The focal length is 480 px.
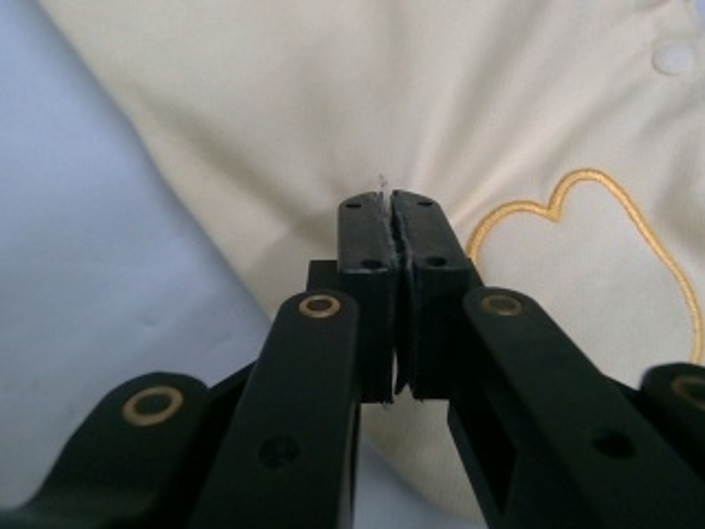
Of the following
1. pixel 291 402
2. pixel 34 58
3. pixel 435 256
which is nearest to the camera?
pixel 291 402

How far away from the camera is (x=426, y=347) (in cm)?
8.9

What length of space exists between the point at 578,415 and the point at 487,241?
111 millimetres

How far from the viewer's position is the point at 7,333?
0.420 feet

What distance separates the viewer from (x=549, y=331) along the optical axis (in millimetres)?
74

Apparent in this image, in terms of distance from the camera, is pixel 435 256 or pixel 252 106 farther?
pixel 252 106

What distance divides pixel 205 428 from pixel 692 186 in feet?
0.62

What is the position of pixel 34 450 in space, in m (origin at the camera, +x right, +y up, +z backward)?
(-0.084, -0.049, -0.126)

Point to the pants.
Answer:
(333, 100)

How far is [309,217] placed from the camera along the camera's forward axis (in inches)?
5.71

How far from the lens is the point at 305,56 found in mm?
145

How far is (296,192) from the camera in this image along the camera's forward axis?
0.469 feet

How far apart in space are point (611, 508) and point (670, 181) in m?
0.17

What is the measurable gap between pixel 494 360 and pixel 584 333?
4.59 inches

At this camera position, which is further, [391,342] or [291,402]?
[391,342]

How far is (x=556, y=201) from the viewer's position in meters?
0.17

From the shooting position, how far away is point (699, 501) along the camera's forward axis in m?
0.05

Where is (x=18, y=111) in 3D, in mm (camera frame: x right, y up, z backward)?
(-91, 42, -130)
